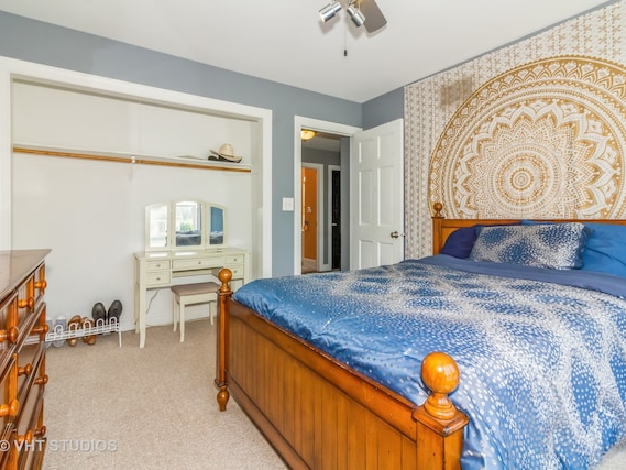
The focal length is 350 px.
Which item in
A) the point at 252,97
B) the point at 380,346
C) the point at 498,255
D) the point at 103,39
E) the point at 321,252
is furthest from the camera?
the point at 321,252

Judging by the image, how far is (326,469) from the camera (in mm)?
1148

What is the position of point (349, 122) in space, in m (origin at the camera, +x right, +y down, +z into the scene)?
(0.42, -1.31, 4.07)

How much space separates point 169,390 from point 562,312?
2165mm

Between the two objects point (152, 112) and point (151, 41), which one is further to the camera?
point (152, 112)

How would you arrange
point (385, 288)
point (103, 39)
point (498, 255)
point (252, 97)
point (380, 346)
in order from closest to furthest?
point (380, 346) → point (385, 288) → point (498, 255) → point (103, 39) → point (252, 97)

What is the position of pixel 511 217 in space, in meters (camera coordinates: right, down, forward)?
(1.59, -0.14, 2.80)

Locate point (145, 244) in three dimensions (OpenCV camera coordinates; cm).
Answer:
(-162, 10, 337)

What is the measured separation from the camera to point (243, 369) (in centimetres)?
180

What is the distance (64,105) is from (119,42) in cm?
83

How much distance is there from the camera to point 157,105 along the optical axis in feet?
10.6

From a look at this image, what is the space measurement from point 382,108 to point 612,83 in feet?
6.71

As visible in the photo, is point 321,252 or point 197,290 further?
point 321,252

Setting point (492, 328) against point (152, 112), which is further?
point (152, 112)

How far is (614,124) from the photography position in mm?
2271

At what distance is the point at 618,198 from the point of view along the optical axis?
227 centimetres

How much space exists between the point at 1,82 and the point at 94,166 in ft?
3.16

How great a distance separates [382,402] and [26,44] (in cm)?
321

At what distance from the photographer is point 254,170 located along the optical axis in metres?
3.66

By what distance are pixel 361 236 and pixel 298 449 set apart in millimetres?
2876

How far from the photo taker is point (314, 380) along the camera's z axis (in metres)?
1.23

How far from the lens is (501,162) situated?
2.86 meters

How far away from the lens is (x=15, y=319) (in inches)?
41.3
